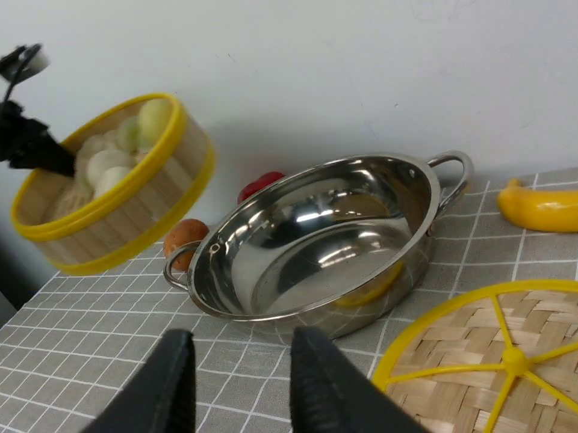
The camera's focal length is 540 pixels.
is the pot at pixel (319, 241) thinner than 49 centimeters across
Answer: yes
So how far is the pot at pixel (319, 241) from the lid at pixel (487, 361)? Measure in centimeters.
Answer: approx. 29.2 centimeters
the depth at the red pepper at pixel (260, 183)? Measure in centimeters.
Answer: approx. 72.8 centimeters
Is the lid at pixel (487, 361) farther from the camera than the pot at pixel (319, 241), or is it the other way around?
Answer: the pot
